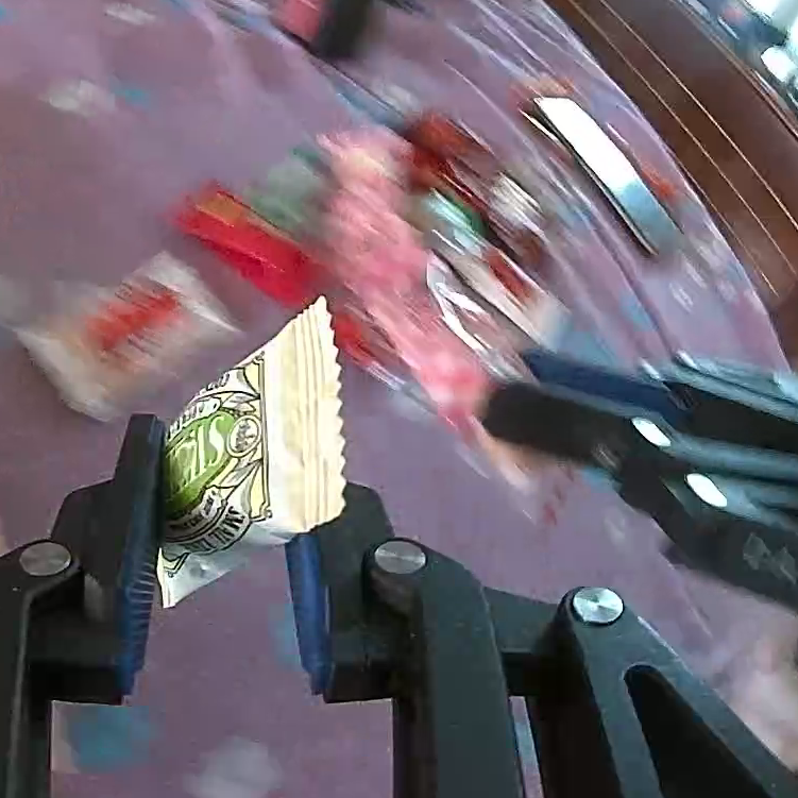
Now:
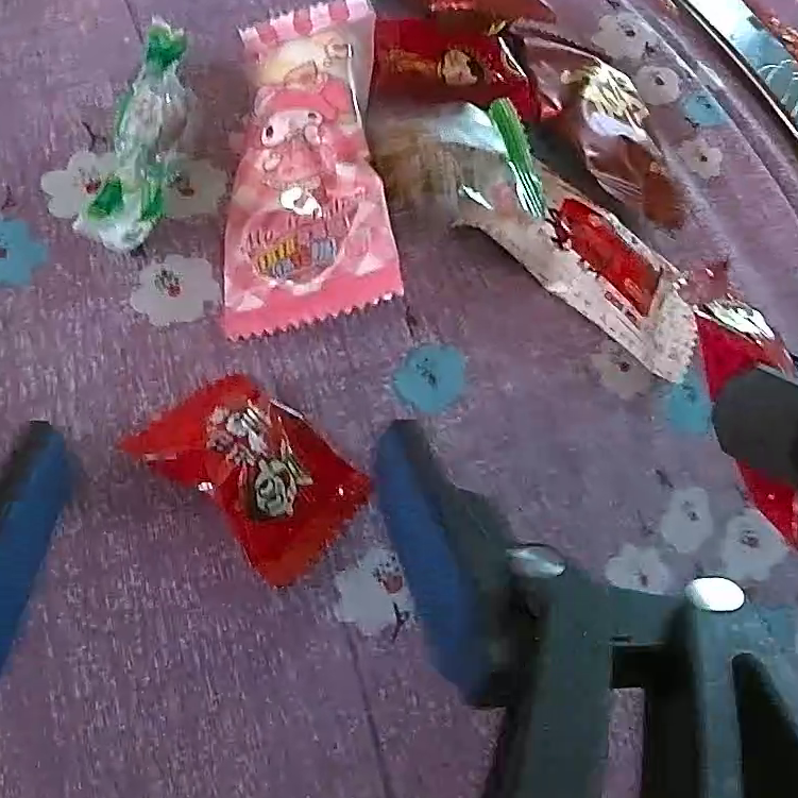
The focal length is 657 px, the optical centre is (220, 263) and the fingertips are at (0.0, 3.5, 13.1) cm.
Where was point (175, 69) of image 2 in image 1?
[302, 159]
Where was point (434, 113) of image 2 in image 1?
[423, 200]
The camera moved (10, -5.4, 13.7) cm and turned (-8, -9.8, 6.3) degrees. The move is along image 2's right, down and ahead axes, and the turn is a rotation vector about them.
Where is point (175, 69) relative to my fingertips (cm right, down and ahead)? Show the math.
Same point in image 1: (302, 159)
Lens distortion: small
Corrected for the turn = (302, 159) rotated by (8, 9.8, -6.3) degrees = (406, 41)
Shift in x = 406 - 175 = 231 px
Pixels from centre = 406 - 220 = 186 px
Depth = (focal length · move right - pixels from centre · move ahead) / shift = (657 · 10 - 186 · 13.7) / 231 = (6570 - 2548.2) / 231 = 4021.8 / 231 = 17.4 cm
Right of the camera ≈ -1.2 cm
Down from the camera ≈ -5.3 cm
From the fingertips = (right, down, depth) - fingertips = (-1.2, -5.3, 17.4) - (0.0, 3.5, 13.1) = (-1.2, -8.8, 4.3) cm
Between the fingers? no
